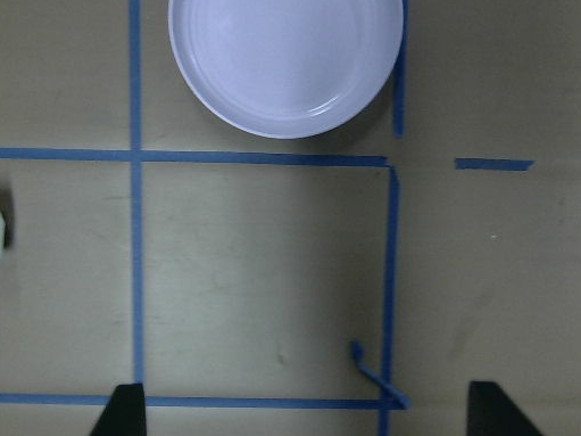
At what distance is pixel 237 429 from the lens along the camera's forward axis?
1.735 feet

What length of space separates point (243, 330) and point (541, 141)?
1.091 ft

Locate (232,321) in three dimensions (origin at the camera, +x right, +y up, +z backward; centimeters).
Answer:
(-5.6, -10.0, -51.0)

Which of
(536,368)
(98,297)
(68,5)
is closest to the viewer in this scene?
(68,5)

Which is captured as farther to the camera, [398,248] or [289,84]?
[398,248]

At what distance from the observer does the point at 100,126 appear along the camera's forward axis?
18.59 inches

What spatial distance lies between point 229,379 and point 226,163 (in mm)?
211

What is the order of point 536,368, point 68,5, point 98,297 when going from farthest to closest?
point 536,368 → point 98,297 → point 68,5

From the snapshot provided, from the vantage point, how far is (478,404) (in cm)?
14.4

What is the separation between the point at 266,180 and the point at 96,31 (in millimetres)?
203

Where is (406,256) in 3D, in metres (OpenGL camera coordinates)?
(0.110, -0.037, -0.508)

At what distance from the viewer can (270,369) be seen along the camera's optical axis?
0.520 m

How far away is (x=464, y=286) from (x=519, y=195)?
100 mm

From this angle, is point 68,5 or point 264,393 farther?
point 264,393

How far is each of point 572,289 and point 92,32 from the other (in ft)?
1.678

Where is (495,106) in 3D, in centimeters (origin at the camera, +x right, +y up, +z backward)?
(18.9, 10.3, -48.9)

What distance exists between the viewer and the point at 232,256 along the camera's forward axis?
1.638 ft

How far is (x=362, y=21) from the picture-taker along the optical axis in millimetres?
464

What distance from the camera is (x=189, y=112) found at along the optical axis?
474 mm

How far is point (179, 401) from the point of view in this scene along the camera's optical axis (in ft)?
1.710

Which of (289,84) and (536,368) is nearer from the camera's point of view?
(289,84)

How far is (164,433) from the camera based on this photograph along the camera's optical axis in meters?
0.525

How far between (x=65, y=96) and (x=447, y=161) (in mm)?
356
